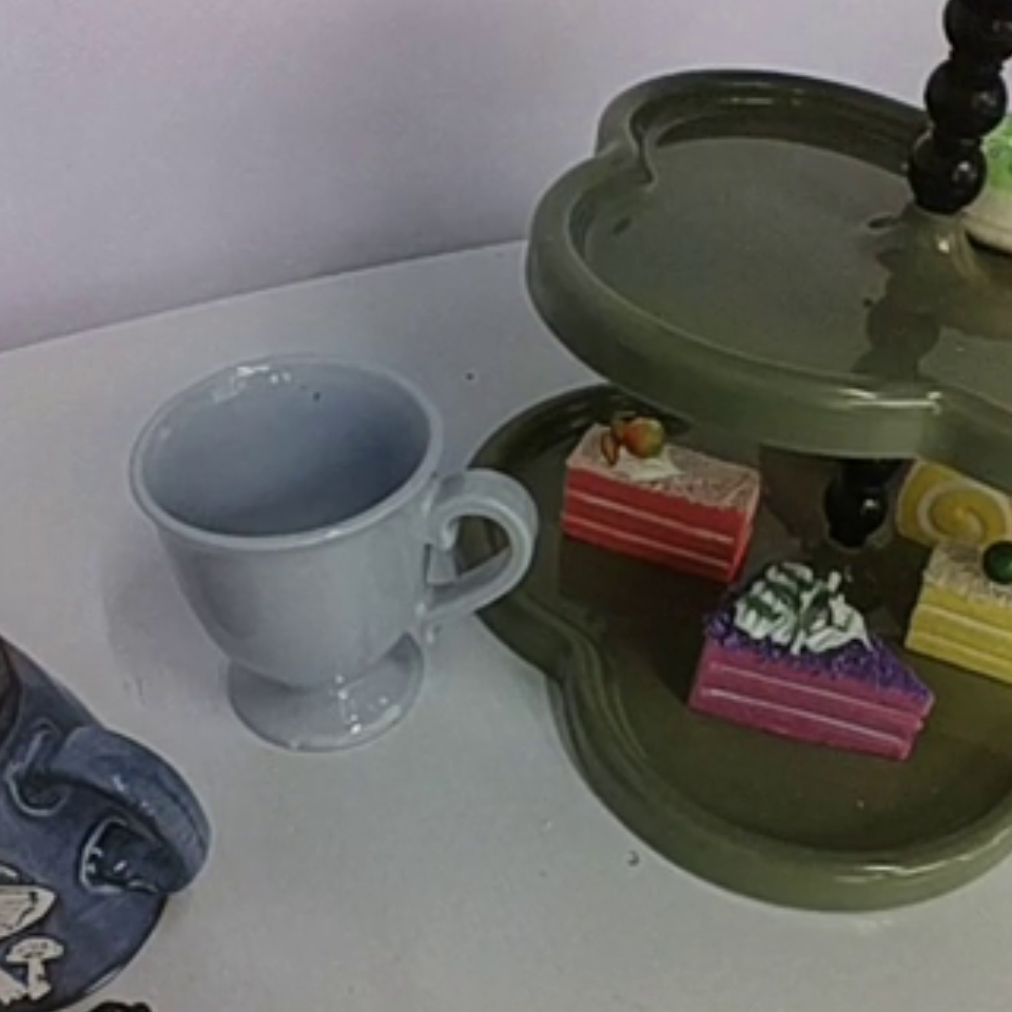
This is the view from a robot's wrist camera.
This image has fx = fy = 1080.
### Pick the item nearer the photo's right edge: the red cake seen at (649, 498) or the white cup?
The red cake

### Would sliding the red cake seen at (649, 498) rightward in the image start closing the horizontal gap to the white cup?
No

